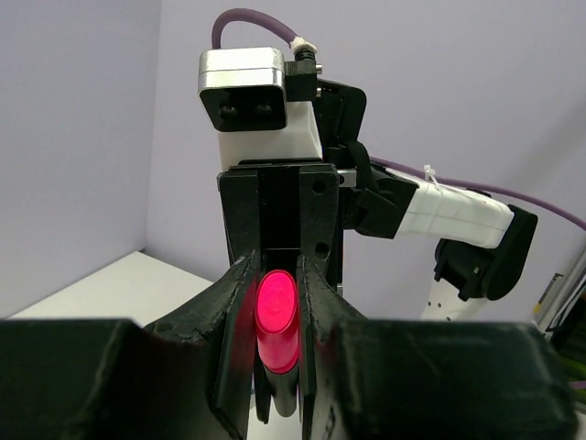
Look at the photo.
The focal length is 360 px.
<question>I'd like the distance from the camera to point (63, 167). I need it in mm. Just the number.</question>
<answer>710</answer>
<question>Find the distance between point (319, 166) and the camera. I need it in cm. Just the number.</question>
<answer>19.6</answer>
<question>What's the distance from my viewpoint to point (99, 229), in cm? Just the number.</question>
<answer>87.1</answer>
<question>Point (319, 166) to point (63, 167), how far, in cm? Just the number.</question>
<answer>70.3</answer>
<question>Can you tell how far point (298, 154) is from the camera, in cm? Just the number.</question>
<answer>20.6</answer>
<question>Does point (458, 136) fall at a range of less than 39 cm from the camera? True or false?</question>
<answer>false</answer>
